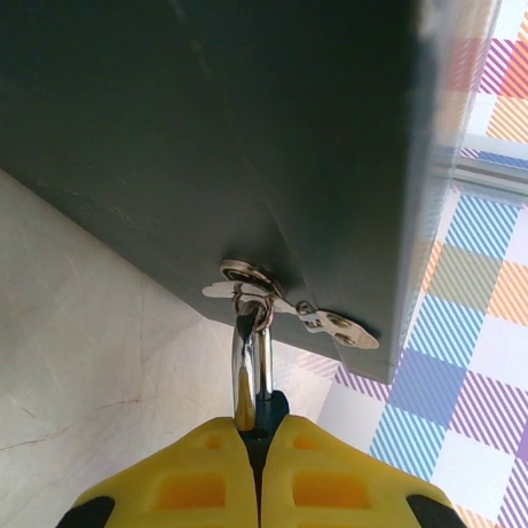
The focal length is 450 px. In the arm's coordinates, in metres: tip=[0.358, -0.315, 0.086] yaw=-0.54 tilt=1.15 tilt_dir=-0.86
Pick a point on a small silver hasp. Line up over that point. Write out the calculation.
Small silver hasp: at (252, 282)
Where the gripper would land: (31, 343)
Error right in the image ≈ 0.020 m
Error up in the image ≈ 0.025 m
Image right, in the arm's axes = (cos(yaw), sin(yaw)) = (cos(-0.54), sin(-0.54)) = (0.858, -0.514)
Image up, in the arm's axes = (-sin(yaw), cos(yaw)) = (0.514, 0.858)
Move = error right · image right + error up · image up = 0.020 · (0.858, -0.514) + 0.025 · (0.514, 0.858) = (0.030, 0.011) m
New position = tip + move = (0.358, -0.315) + (0.030, 0.011) = (0.388, -0.304) m
Length of the move = √(0.030² + 0.011²) = 0.032 m
Lined up to begin with (within 0.02 m)? 0.032 ≥ 0.02, so no
